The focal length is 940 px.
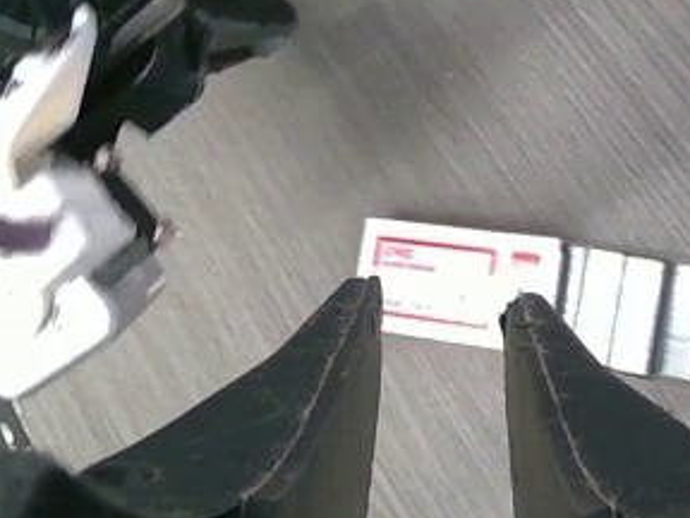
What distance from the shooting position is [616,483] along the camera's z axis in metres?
0.07

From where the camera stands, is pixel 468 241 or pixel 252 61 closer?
pixel 468 241

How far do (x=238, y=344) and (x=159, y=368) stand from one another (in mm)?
38

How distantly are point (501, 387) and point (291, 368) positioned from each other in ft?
0.72

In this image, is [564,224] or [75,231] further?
[564,224]

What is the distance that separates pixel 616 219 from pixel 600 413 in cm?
22.2

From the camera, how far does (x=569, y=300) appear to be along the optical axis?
0.990 feet

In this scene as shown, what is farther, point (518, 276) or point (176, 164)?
point (176, 164)

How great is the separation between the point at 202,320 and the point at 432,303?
103 millimetres

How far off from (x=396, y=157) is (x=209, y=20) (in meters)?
0.09

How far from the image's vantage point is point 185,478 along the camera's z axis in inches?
3.05

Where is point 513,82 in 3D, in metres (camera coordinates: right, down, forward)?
(0.059, -0.061, 0.320)

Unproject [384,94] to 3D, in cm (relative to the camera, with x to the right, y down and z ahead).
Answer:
(1.5, -6.0, 34.3)

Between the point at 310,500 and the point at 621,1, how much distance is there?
261 millimetres

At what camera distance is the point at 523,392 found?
0.10m

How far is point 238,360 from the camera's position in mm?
367

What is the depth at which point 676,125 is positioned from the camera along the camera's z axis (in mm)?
294

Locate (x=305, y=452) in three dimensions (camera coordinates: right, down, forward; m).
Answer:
(-0.003, 0.017, 0.086)

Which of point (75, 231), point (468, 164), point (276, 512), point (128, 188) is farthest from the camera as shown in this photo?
point (468, 164)

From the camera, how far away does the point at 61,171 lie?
213mm

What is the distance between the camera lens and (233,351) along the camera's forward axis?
1.207ft

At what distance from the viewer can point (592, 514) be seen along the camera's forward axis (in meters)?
0.06

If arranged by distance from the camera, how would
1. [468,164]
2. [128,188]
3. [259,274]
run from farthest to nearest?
[259,274] → [468,164] → [128,188]
